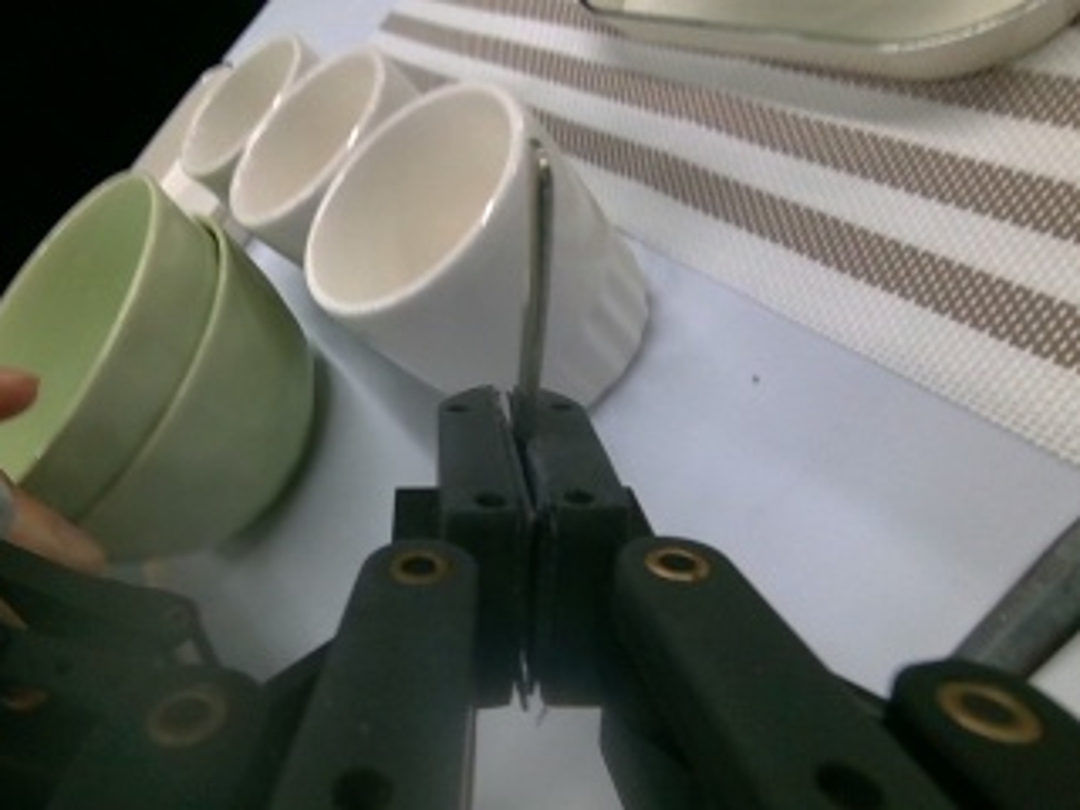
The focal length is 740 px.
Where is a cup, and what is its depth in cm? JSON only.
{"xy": [433, 224], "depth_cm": 19.6}
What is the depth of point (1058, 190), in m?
0.143
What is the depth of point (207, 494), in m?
0.215
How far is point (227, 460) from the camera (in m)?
0.214
